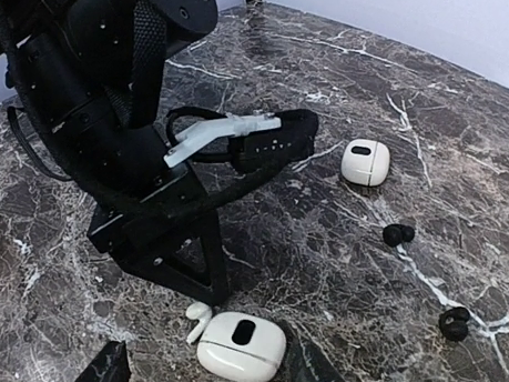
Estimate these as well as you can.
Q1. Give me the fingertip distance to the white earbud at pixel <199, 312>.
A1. The white earbud at pixel <199, 312> is 6.5 inches away.

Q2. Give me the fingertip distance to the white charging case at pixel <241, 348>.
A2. The white charging case at pixel <241, 348> is 5.2 inches away.

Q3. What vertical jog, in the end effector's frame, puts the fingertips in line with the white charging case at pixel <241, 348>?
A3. The up/down move of the end effector in its own frame that lines it up with the white charging case at pixel <241, 348> is 4.0 inches down.

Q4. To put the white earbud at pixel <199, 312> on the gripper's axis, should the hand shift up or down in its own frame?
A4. To aim directly at the white earbud at pixel <199, 312>, the end effector must shift, in its own frame, down.

